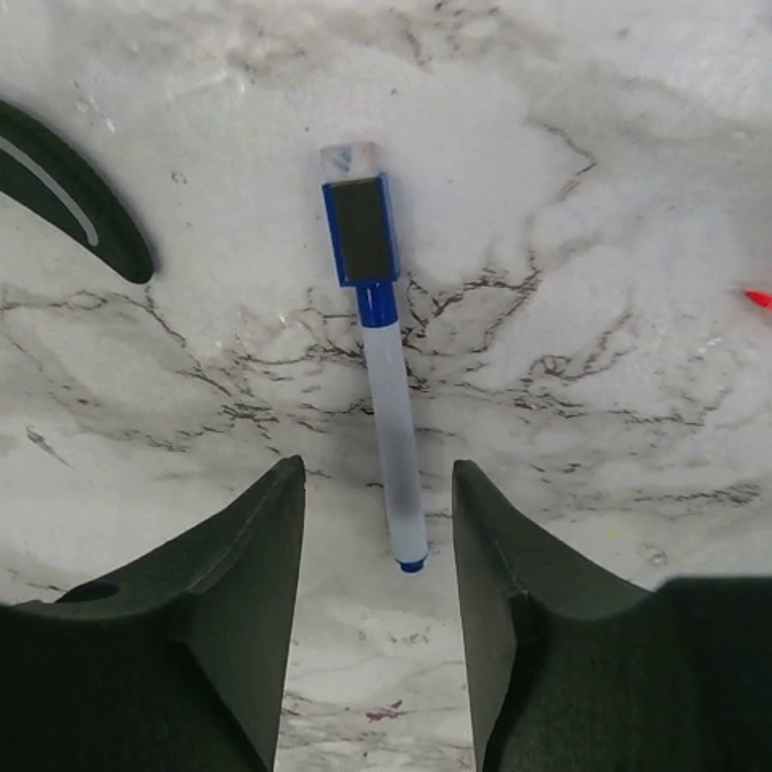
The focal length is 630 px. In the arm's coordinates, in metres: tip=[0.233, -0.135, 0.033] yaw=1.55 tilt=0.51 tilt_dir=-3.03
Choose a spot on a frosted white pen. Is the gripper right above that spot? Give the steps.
Frosted white pen: at (357, 185)
Spot straight below the gripper: (385, 447)
Offset right in the image ~ -0.003 m
Offset up in the image ~ 0.064 m
Image right, in the arm's axes = (cos(yaw), sin(yaw)) = (cos(1.55), sin(1.55)) = (0.021, 1.000)
Image up, in the arm's axes = (-sin(yaw), cos(yaw)) = (-1.000, 0.021)
Move = offset right * image right + offset up * image up = -0.003 * (0.021, 1.000) + 0.064 * (-1.000, 0.021) = (-0.064, -0.002) m
Goal = tip + move = (0.233, -0.135) + (-0.064, -0.002) = (0.169, -0.137) m
Distance to move = sqrt((-0.064)**2 + (-0.002)**2) = 0.064 m
Lined up (within 0.02 m)? 0.064 >= 0.02, so no
